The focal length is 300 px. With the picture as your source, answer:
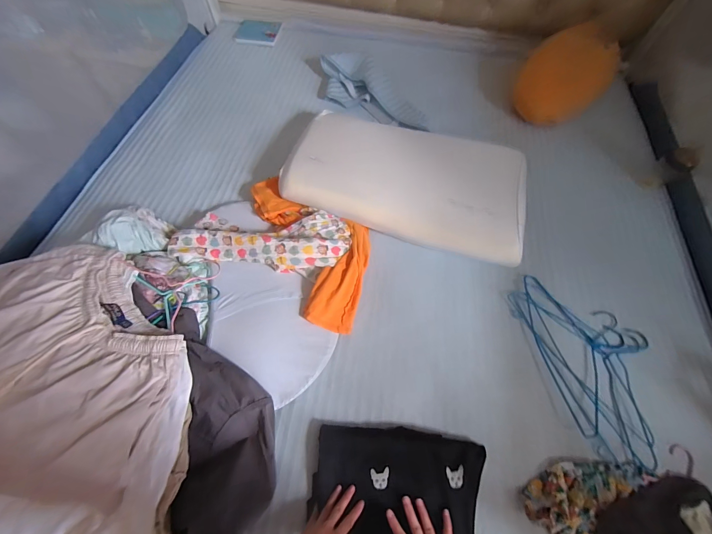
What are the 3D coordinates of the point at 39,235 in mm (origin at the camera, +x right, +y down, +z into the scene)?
(-832, -83, 792)

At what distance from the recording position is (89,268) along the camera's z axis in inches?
24.12

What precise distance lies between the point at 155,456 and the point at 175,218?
1.956 feet

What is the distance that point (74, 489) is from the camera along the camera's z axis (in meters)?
0.488

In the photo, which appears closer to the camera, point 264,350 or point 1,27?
point 264,350

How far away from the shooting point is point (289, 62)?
1.172m

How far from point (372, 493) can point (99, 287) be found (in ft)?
2.177

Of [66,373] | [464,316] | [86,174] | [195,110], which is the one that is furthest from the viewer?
[195,110]

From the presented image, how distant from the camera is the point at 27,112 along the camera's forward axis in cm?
138.7

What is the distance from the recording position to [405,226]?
2.789 ft

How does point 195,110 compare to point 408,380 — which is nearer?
point 408,380

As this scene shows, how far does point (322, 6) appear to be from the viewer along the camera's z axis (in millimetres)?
1288

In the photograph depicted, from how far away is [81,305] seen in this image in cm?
58.1

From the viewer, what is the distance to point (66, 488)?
0.486 m

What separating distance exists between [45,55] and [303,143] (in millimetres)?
1262

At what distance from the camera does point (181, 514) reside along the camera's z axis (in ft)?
1.647

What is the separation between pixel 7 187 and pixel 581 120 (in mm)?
2386

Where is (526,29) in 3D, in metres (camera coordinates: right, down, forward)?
(0.671, -0.933, 1.182)

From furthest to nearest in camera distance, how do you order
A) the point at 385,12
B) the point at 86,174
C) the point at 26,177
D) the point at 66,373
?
the point at 26,177 > the point at 385,12 > the point at 86,174 > the point at 66,373

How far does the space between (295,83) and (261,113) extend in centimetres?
19.2

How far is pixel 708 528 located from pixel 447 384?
50.9 cm

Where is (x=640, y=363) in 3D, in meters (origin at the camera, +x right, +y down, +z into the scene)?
(0.679, 0.231, 0.717)
